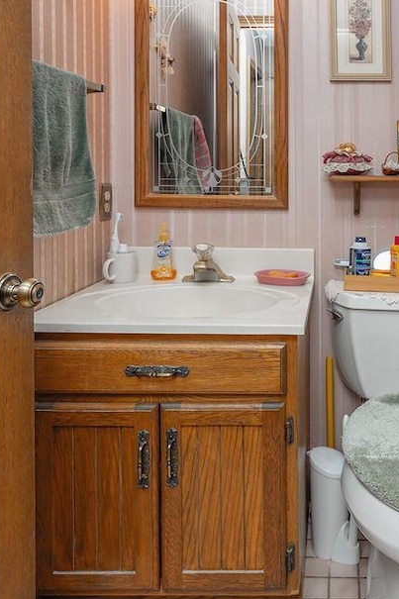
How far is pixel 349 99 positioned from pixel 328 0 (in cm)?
31

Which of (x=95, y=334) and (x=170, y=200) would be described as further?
(x=170, y=200)

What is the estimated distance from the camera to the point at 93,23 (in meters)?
2.47

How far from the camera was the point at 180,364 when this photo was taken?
1878 mm

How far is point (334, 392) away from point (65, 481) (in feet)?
3.52

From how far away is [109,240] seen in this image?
8.76 ft

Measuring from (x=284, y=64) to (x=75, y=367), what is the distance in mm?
1275

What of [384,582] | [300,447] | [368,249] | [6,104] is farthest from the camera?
[368,249]

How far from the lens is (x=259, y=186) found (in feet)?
8.66

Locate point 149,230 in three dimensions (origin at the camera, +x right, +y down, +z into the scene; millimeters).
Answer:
(-162, -227, 2693)

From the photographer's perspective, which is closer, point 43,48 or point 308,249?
point 43,48

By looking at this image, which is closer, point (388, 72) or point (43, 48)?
point (43, 48)

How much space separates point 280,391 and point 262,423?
0.08m

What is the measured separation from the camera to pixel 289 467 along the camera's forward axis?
1876mm

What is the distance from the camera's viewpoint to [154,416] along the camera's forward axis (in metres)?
1.89

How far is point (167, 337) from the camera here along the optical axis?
1.88 metres

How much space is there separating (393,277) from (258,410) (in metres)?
0.63

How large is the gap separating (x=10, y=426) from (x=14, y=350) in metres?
0.12

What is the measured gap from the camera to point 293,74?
262 cm

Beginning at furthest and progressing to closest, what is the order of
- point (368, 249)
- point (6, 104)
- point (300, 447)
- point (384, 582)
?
1. point (368, 249)
2. point (300, 447)
3. point (384, 582)
4. point (6, 104)

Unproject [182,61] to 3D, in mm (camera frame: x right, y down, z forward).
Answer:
(-52, -751, 2615)

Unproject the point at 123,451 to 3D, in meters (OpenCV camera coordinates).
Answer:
(-0.18, 0.36, 1.89)

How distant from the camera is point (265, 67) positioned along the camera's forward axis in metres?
2.60
